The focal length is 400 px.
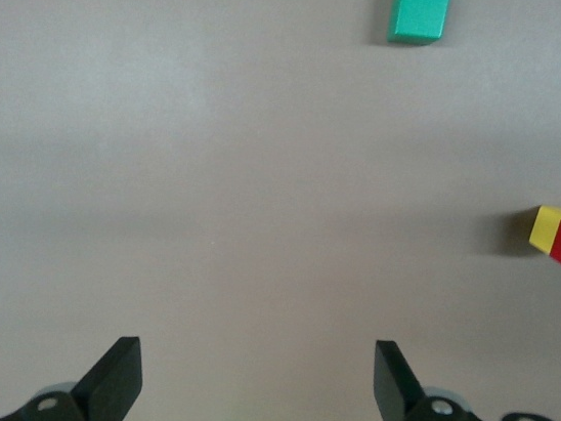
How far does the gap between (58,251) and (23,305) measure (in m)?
0.115

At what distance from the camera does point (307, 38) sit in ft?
1.524

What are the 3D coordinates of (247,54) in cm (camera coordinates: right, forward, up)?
(-4.0, 47.5, 18.6)

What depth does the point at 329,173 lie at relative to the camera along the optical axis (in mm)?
504

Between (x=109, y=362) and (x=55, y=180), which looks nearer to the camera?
(x=109, y=362)

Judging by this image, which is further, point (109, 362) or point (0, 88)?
point (0, 88)

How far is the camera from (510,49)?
1.475 feet

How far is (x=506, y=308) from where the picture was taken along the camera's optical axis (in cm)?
53.1

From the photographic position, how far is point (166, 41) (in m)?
0.479

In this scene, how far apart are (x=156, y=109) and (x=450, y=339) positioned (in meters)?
0.504

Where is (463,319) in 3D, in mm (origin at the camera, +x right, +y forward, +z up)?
(252, 540, -150)

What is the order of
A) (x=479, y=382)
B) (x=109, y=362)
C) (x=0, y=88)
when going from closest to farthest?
(x=109, y=362), (x=0, y=88), (x=479, y=382)

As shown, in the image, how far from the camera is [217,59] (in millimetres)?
480

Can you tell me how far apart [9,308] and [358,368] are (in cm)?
53.2

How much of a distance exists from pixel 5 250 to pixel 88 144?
0.212m

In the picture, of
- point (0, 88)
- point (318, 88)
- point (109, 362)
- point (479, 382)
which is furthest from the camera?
point (479, 382)

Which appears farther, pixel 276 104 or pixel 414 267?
pixel 414 267

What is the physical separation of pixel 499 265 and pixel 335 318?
228mm

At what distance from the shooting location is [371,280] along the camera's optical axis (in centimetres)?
53.7

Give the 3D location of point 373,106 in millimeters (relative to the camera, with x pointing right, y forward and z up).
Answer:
(112, 478, 126)

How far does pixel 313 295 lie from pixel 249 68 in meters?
0.309

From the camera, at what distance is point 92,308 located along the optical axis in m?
0.586

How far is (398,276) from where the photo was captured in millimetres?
532
